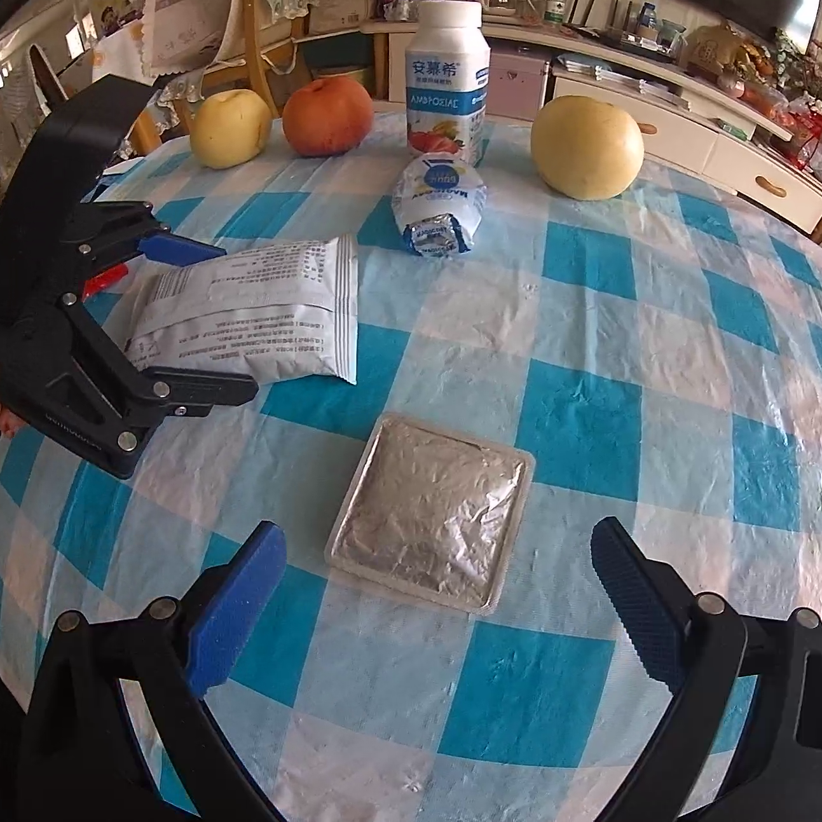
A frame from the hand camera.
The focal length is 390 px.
**Question:** Suppose the fingers open to 10 centimetres. Is the foil sachet near (432,511) too wide to slip between them? (yes/no)
**Answer:** No.

**Question:** Relative to the crumpled wrapper near (439,206), where is the yoghurt bottle near (447,79) along the camera's left/right, up/down and forward/back axes?
**Answer:** 0.5 centimetres to the right, then 9.5 centimetres up, then 1.5 centimetres back.

**Question:** In the camera's frame, what displacement brings the yoghurt bottle near (447,79) to where the foil sachet near (432,511) is? Give left/right, up/down and forward/back.
**Answer:** 0.7 centimetres to the left, then 24.3 centimetres down, then 4.0 centimetres back.

